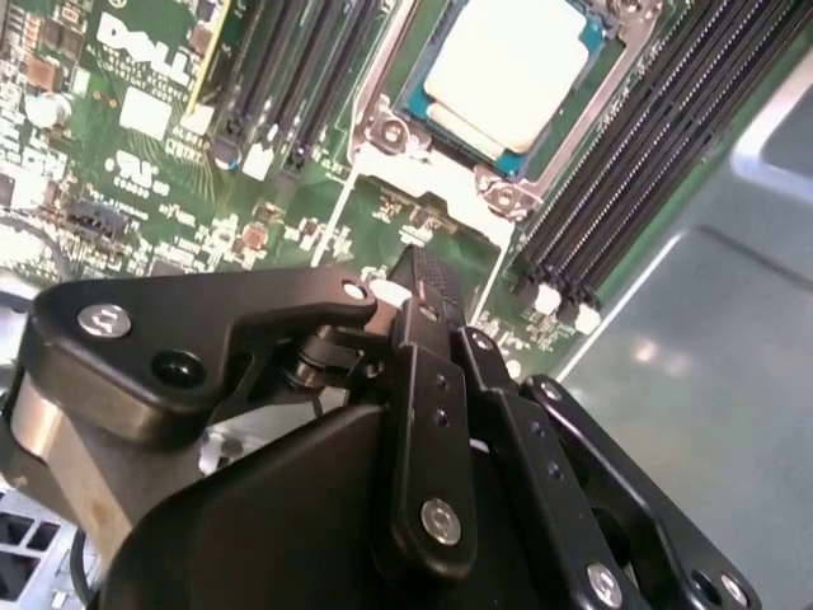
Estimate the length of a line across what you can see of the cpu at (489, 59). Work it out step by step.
True size ~ 4.6 cm
Edges: (437, 28), (562, 102)
Size in the image = sqrt((562 - 437)**2 + (102 - 28)**2) = 145 px
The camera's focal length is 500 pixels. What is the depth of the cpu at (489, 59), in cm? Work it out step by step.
Depth = focal length * true size / size in the image = 500 * 4.6 / 145 = 15.9 cm
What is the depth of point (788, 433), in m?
0.132
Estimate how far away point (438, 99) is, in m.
0.160
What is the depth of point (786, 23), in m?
0.166
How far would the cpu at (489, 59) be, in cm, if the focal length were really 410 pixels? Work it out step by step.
Depth = focal length * true size / size in the image = 410 * 4.6 / 145 = 13.0 cm
